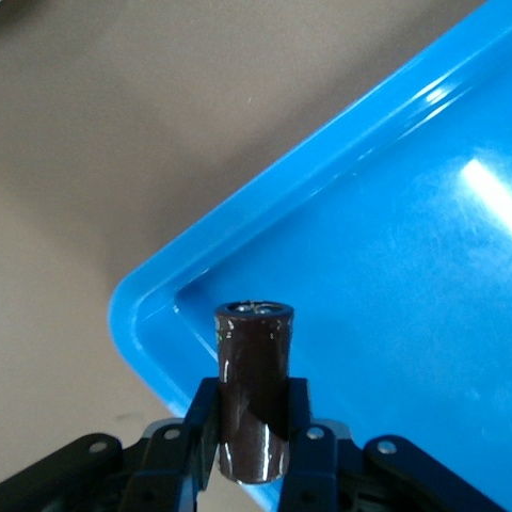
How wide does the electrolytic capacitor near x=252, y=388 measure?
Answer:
Roughly 25 mm.
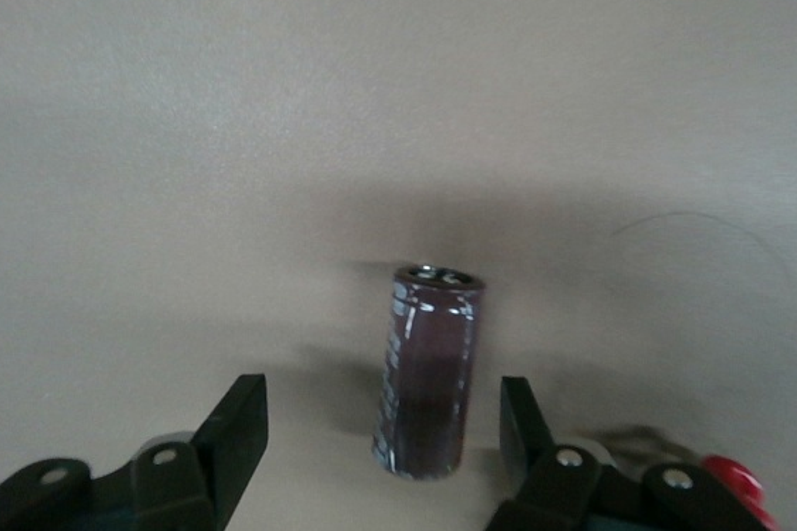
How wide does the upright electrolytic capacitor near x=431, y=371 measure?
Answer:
Roughly 28 mm.
